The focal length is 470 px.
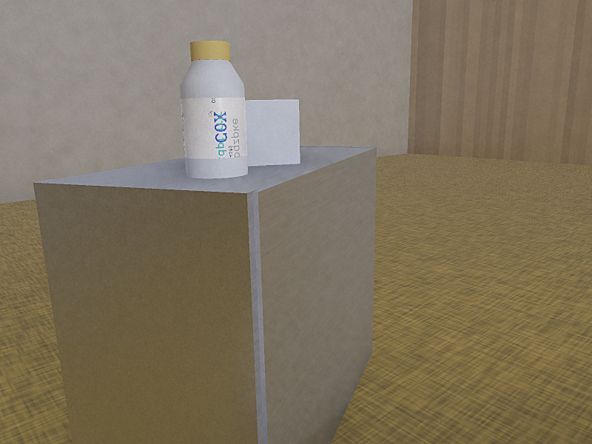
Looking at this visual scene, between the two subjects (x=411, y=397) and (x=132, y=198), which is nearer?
(x=132, y=198)

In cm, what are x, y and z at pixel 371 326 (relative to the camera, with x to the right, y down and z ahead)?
(10.6, 14.8, 66.3)

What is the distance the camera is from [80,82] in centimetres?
203.0

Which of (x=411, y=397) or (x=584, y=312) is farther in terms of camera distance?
(x=584, y=312)

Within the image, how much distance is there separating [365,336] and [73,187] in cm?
43.0

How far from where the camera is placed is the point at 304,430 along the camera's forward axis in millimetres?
413

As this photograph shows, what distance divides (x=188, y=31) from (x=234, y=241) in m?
2.287

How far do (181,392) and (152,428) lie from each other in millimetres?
49

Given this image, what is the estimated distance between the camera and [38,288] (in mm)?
966

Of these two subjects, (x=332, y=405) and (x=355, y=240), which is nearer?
(x=332, y=405)

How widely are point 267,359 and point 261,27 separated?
2.560 m

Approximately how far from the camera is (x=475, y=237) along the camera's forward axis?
4.193ft

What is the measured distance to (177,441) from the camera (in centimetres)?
35.8

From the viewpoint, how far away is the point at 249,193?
291 millimetres

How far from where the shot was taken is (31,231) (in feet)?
4.732

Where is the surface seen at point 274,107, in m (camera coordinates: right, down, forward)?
(-0.019, -0.103, 0.421)

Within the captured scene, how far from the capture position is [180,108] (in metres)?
2.354

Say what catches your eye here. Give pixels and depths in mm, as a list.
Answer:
- bottle (213, 114): 346 mm
